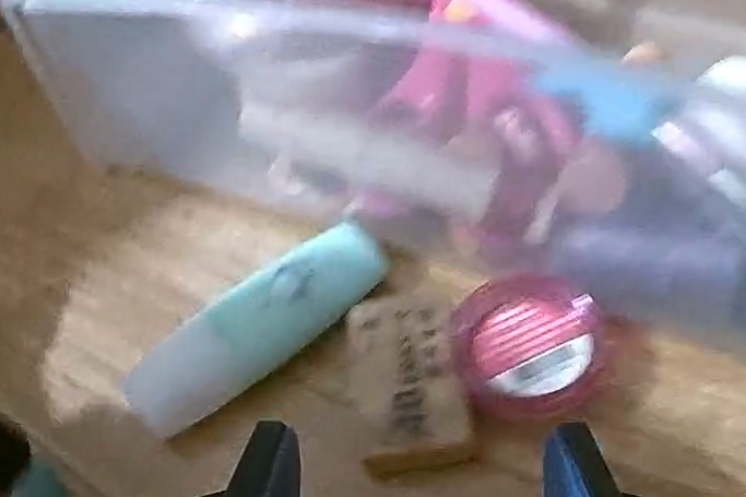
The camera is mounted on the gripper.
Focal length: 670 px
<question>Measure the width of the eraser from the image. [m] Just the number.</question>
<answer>0.024</answer>
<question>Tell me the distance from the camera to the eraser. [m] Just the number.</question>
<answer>0.142</answer>
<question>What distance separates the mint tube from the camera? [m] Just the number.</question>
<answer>0.154</answer>
